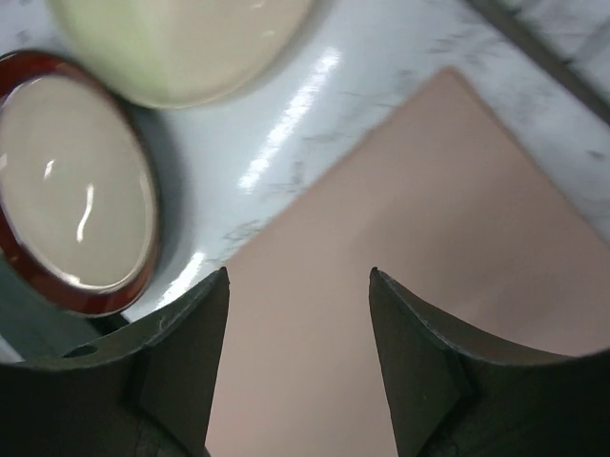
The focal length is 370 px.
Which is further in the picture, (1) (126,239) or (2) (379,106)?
(1) (126,239)

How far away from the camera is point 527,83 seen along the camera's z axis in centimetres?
17.6

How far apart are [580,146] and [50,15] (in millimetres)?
344

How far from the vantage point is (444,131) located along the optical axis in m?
0.191

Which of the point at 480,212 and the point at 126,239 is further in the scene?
the point at 126,239

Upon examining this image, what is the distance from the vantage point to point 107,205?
0.964 feet

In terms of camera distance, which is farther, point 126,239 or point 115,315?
point 115,315

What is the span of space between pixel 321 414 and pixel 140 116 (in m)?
0.245

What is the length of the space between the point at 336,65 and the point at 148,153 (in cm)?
14.3

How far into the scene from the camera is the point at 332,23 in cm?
19.9

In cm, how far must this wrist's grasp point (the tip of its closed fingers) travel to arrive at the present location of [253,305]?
12.3

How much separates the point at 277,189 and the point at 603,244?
0.174 m

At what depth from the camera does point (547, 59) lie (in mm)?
170

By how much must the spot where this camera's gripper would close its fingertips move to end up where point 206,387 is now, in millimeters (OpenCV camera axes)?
(-28, 28, -34)

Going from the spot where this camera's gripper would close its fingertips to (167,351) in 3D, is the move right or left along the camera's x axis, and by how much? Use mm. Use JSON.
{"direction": "left", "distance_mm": 28}

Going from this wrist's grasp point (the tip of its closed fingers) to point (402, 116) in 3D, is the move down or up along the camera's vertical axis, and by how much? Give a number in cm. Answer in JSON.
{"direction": "up", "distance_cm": 8.0}

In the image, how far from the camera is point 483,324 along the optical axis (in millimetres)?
205

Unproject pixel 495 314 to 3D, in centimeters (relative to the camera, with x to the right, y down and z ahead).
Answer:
(10.4, 4.6, 20.1)

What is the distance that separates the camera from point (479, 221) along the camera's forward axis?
0.193 m

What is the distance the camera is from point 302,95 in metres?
0.215

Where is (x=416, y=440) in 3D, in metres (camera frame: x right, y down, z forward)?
(0.028, 0.052, 0.091)

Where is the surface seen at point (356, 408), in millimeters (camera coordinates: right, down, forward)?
(36, 121, 249)

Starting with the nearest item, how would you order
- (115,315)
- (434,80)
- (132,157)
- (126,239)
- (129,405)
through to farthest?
(129,405), (434,80), (132,157), (126,239), (115,315)

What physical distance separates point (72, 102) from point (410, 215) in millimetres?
258

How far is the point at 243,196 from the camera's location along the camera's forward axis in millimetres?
247

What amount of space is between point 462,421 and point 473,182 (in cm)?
15.0

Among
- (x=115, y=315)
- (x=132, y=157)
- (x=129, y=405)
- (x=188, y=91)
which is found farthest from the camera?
(x=115, y=315)
